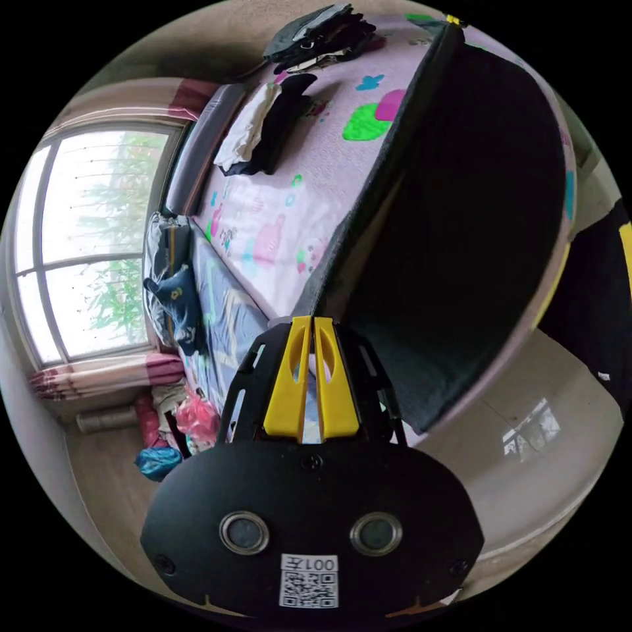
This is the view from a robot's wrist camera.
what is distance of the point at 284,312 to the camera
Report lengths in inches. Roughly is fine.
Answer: 28 inches
